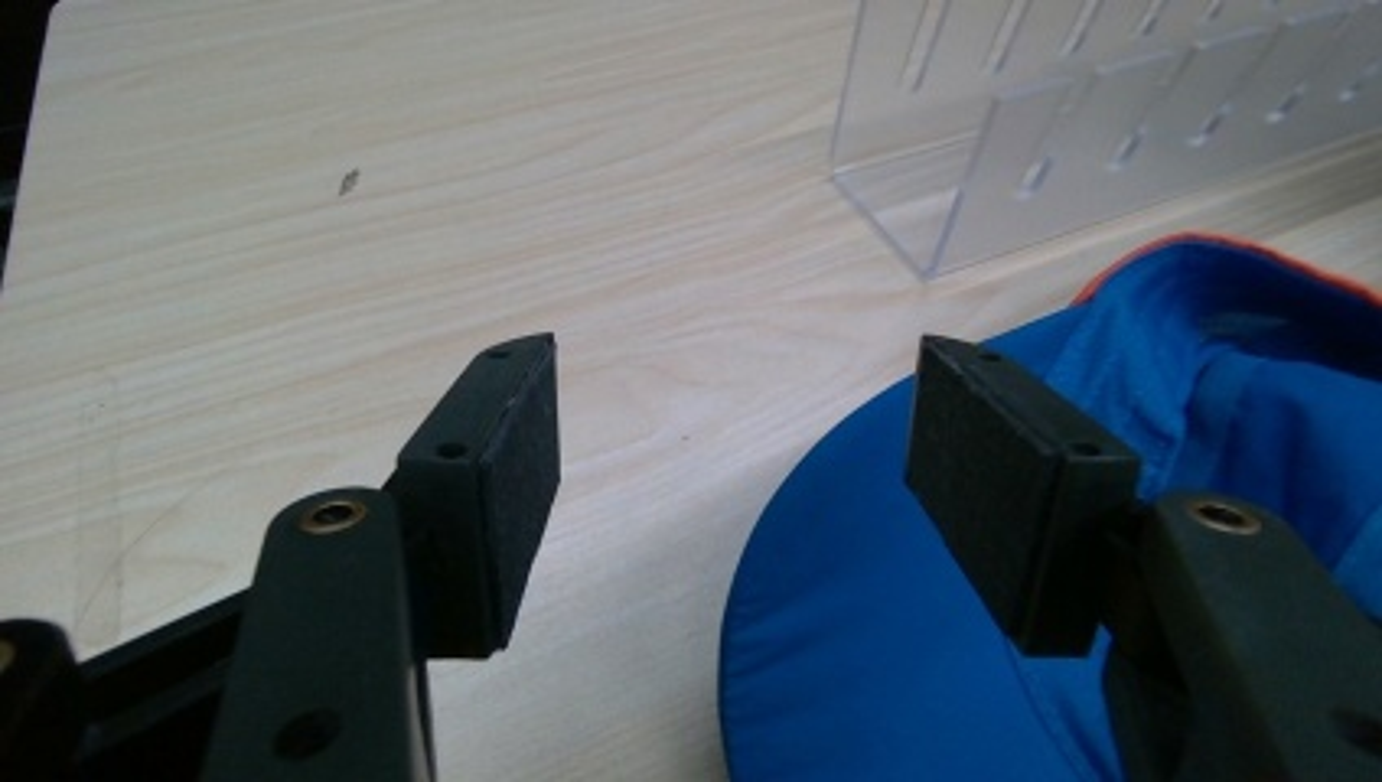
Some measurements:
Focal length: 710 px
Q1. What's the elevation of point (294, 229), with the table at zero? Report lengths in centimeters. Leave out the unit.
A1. 0.0

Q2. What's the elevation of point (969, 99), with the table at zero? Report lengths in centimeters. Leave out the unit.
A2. 1.9

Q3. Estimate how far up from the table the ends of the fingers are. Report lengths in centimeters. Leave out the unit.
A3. 8.4

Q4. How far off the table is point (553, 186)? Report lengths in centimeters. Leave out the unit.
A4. 0.0

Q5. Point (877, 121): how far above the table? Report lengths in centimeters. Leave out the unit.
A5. 2.0

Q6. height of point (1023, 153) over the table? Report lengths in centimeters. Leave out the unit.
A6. 4.6

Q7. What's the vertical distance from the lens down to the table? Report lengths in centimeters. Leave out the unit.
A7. 16.7

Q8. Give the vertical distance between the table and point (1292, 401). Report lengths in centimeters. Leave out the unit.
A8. 3.6

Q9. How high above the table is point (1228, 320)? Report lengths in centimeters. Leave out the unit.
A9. 3.3

